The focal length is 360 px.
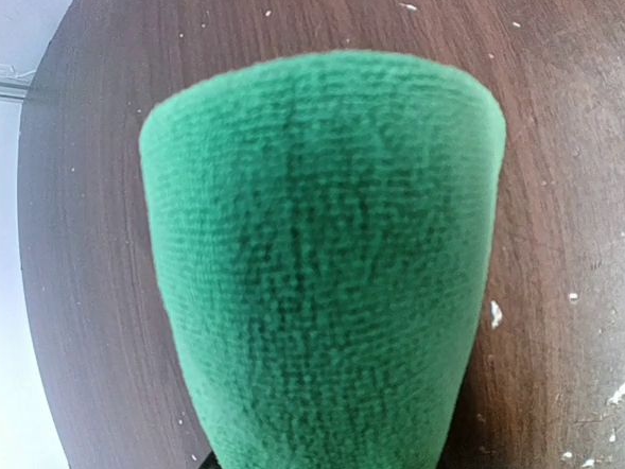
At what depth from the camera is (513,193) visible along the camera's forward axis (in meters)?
0.077

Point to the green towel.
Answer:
(323, 276)

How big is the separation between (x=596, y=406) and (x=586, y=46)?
91mm

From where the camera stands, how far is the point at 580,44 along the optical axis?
64 mm

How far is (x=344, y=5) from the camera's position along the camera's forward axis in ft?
0.333

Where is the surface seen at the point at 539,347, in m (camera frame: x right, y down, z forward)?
(0.056, 0.028, 0.073)

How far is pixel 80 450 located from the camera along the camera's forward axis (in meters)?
0.291

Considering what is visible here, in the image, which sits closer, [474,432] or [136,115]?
[474,432]

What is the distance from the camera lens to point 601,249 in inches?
2.54

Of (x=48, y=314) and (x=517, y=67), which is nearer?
(x=517, y=67)

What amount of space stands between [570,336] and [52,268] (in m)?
0.374

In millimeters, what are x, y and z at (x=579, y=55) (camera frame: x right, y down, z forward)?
(66, -45, 64)

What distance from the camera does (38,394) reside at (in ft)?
1.308

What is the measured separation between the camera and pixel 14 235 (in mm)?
416

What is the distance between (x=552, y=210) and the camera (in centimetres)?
7.1

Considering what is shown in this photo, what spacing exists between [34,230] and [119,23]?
0.853 ft

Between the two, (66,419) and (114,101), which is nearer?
(114,101)

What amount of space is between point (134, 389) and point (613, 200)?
0.240 meters
